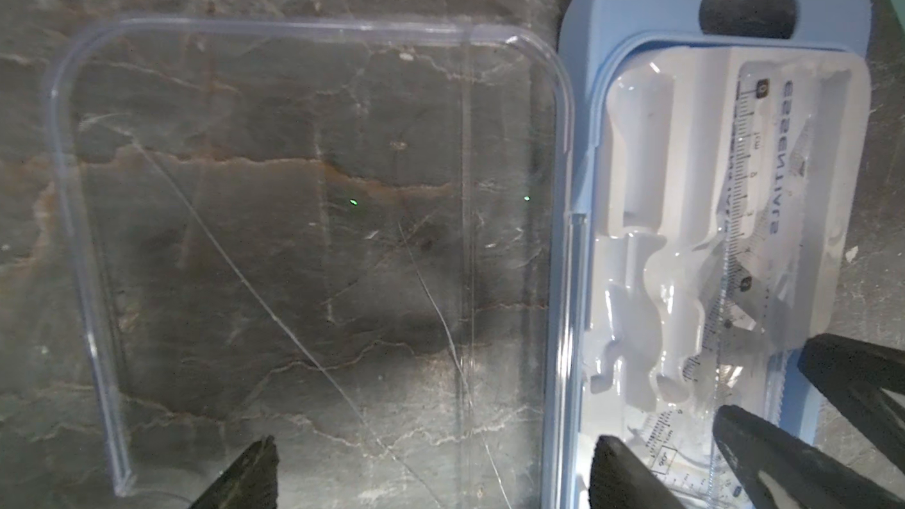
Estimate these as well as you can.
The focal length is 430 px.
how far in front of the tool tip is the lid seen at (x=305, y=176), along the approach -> 1.1 inches.
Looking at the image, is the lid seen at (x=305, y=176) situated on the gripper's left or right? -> Left.
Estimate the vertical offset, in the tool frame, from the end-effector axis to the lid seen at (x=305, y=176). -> 2.1 inches up.
